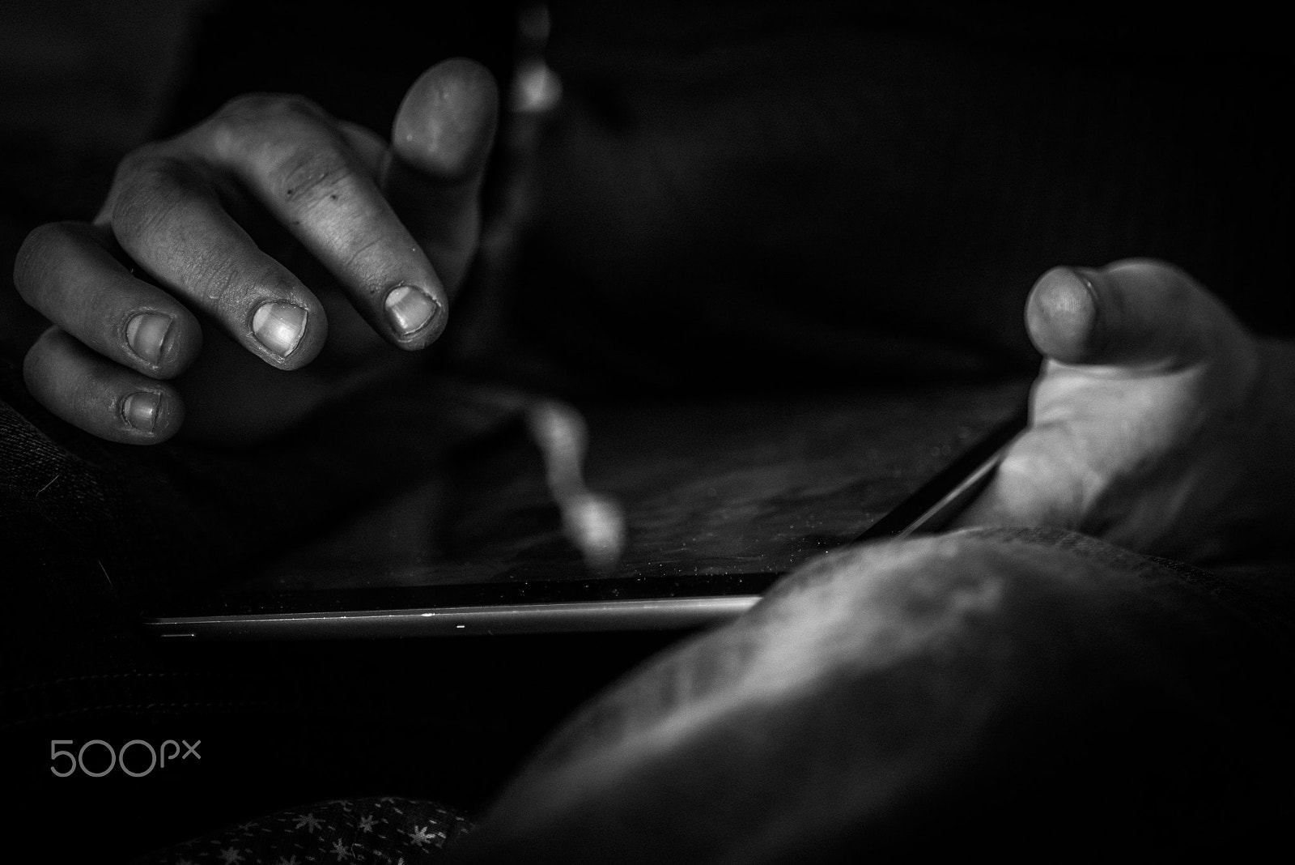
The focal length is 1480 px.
The tablet has a depth from the camera of 0.30 meters.
